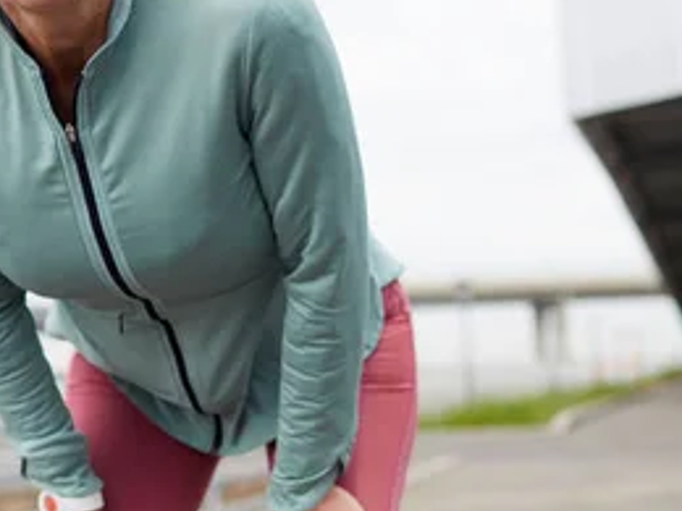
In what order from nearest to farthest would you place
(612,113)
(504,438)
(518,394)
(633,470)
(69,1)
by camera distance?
(69,1) < (633,470) < (504,438) < (612,113) < (518,394)

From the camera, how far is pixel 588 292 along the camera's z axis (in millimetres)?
48940

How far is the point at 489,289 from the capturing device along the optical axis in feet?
154

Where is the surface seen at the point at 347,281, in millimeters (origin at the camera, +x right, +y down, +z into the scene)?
(8, 33, 1544)

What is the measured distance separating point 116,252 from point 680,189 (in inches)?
936

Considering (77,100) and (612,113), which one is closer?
(77,100)

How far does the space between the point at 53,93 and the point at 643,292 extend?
50976 mm

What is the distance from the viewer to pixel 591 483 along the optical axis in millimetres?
7745

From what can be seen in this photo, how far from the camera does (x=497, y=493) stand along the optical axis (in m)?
7.53

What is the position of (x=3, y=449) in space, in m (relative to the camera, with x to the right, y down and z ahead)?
(-1.62, 0.93, 5.86)

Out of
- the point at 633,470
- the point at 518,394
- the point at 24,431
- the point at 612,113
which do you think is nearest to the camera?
the point at 24,431

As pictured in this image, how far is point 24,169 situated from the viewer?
153 centimetres

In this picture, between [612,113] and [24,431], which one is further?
[612,113]

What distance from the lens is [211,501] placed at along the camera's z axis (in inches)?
268

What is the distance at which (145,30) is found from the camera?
1.49m

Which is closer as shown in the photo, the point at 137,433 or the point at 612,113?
the point at 137,433

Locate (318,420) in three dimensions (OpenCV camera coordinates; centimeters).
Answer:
(-3, 21, 158)

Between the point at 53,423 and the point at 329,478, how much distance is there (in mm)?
411

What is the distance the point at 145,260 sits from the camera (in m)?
1.52

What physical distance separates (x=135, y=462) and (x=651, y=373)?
121 ft

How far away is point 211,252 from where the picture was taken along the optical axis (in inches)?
60.8

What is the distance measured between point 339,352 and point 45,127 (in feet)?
1.54

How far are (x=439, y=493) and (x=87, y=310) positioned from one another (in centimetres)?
617
